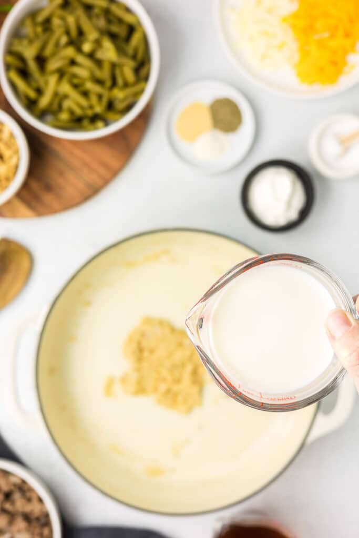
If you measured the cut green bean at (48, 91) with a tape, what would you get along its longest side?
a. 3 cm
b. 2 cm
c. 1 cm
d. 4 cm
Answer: d. 4 cm
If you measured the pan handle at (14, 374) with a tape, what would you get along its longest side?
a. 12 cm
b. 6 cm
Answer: a. 12 cm
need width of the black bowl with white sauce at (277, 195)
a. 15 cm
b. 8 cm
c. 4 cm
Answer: b. 8 cm
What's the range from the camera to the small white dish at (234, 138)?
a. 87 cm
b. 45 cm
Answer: a. 87 cm
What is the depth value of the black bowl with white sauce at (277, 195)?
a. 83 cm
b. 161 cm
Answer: a. 83 cm
